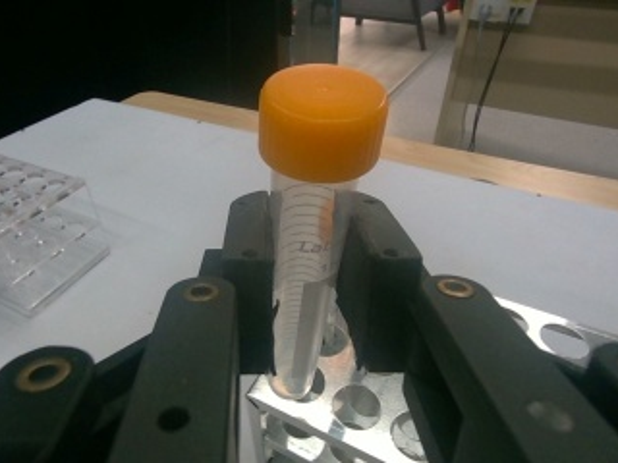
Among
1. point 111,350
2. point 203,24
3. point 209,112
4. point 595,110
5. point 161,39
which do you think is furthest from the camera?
point 595,110

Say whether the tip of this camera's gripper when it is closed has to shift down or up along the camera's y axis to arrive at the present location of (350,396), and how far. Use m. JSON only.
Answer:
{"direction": "down", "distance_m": 0.058}

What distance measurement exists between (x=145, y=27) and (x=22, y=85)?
0.389m

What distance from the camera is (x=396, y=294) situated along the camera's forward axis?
0.076 m

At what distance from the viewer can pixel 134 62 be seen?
1098 millimetres

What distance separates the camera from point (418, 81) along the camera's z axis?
2.735 meters

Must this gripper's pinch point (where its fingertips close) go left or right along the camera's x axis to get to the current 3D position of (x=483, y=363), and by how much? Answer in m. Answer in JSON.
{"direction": "right", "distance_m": 0.023}

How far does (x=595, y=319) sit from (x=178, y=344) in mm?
322

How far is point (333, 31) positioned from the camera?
1.930 meters

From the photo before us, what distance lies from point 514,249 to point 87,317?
33.3 cm

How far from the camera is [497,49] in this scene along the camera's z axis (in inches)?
54.26

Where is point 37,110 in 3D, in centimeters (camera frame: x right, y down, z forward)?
(-60.7, -27.1, 88.7)

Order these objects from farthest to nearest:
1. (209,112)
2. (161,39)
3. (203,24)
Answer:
(203,24), (161,39), (209,112)

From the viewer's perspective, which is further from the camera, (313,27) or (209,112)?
(313,27)

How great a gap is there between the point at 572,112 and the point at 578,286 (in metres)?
1.305

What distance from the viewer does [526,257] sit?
0.345m

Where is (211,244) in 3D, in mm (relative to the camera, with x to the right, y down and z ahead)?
(-83, 11, 352)

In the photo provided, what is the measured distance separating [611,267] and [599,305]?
0.050 meters

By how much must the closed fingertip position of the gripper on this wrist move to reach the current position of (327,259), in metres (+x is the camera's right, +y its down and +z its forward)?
(0.004, -0.001, -0.032)

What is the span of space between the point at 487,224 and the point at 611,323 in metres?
0.117

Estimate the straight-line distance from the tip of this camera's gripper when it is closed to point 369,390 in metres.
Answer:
0.082

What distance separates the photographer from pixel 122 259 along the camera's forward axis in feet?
1.093

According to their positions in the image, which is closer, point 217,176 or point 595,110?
point 217,176

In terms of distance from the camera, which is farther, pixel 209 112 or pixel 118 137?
pixel 209 112

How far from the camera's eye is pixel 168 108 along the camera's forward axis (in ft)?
2.056

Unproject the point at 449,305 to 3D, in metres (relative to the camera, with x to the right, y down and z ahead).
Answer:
(0.022, 0.012, 0.069)

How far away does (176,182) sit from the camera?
427 millimetres
